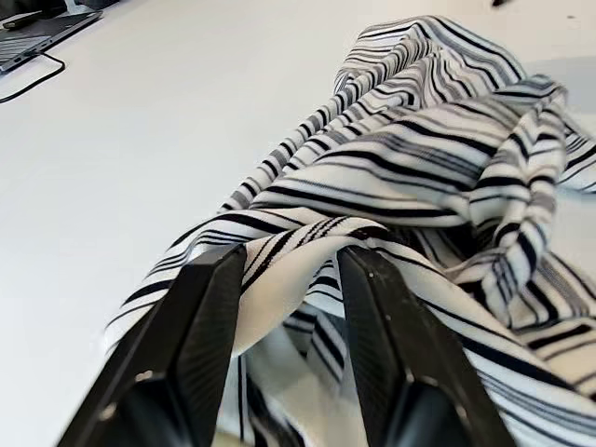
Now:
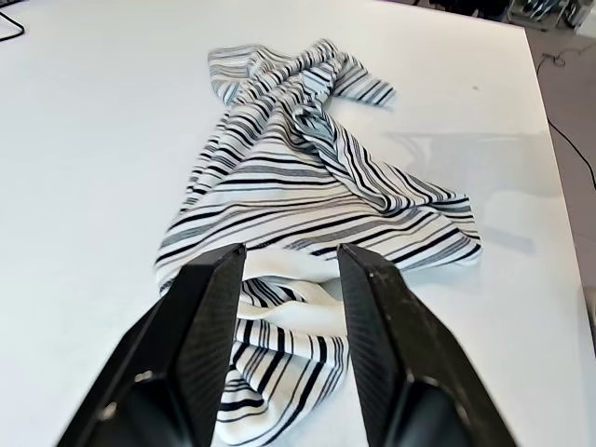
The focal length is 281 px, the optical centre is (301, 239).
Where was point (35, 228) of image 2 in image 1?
[73, 264]
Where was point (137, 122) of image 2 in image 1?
[170, 138]
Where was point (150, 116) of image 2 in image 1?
[182, 129]
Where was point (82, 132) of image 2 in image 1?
[118, 157]
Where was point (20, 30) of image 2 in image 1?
[61, 65]
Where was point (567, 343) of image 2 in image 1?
out of view
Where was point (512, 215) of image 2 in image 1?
out of view
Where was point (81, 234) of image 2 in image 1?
[115, 266]
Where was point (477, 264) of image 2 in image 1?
out of view
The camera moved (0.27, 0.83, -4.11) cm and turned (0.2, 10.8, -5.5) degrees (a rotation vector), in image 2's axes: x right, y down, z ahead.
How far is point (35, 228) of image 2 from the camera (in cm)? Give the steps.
Match in image 1: (73, 264)
Lens distortion: small
With the camera's turn undone = (73, 264) rotated by (-0.2, -10.8, 5.5) degrees = (-34, 241)
Disparity in x = -34 - 35 = -69 px
Pixels from centre = -34 - 301 = -335 px
Depth = (focal length × move right - pixels from centre × move ahead) / disparity = (281 × 0.27 - (-335) × (-4.11)) / (-69) = (75.87 - 1376.85) / (-69) = -1300.98 / (-69) = 18.9 cm
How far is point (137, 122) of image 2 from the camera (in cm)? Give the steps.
Match in image 1: (170, 138)
Lens distortion: small
With the camera's turn undone = (170, 138) rotated by (-0.2, -10.8, 5.5) degrees = (111, 112)
Disparity in x = 111 - 137 = -26 px
Pixels from centre = 111 - 301 = -190 px
Depth = (focal length × move right - pixels from centre × move ahead) / disparity = (281 × 0.27 - (-190) × (-4.11)) / (-26) = (75.87 - 780.9) / (-26) = -705.03 / (-26) = 27.1 cm
